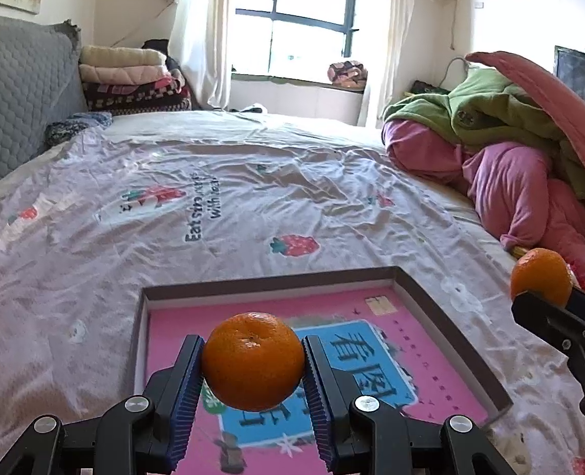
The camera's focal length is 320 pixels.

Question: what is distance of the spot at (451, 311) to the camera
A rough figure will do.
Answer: 365 mm

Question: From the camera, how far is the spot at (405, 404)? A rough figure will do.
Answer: 236 mm

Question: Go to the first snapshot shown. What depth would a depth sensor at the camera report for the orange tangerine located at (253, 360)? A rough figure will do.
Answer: 98 mm

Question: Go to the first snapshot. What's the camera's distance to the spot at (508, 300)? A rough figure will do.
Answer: 401 mm

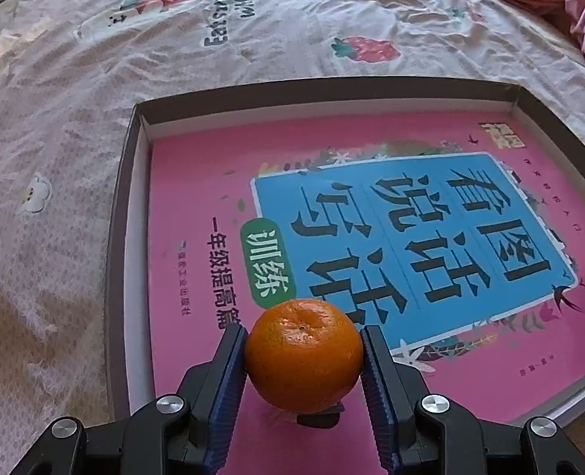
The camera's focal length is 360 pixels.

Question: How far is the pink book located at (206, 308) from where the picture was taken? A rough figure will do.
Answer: 154 mm

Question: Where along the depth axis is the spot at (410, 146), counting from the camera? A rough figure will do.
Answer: 227 mm

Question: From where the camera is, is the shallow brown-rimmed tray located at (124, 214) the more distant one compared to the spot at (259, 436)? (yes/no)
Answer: yes

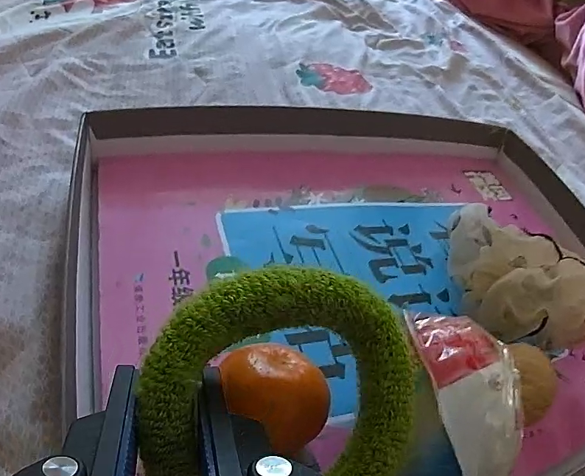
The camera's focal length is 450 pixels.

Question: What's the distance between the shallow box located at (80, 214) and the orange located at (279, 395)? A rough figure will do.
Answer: 109 mm

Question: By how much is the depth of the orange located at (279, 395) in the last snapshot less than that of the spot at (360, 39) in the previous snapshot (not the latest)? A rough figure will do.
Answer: 206 mm

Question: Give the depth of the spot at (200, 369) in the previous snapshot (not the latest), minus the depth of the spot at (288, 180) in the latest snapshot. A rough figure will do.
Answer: -156 mm

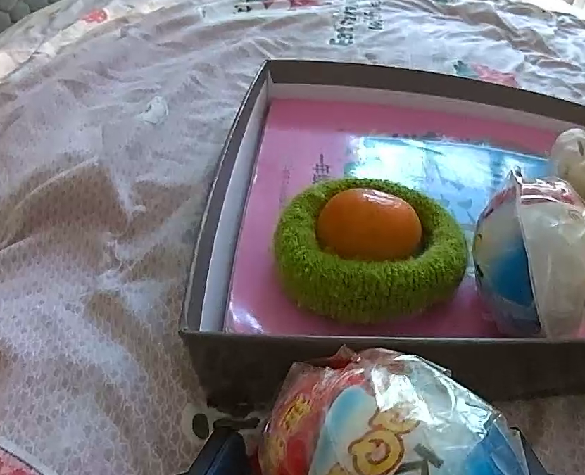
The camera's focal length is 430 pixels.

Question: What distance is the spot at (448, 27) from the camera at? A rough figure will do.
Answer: 489 mm

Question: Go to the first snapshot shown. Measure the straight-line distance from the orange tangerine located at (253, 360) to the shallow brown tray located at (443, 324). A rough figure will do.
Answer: 278 mm

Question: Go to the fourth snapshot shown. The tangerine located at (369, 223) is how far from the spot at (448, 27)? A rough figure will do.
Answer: 459 mm

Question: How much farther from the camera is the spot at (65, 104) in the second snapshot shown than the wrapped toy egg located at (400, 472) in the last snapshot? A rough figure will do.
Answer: 165 mm

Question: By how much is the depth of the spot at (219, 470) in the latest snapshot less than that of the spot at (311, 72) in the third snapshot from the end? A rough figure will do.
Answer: 191 mm

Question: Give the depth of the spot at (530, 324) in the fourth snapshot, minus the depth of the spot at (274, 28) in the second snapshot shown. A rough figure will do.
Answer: -210 mm

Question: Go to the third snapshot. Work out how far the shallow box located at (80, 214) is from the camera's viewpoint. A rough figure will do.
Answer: 170 mm

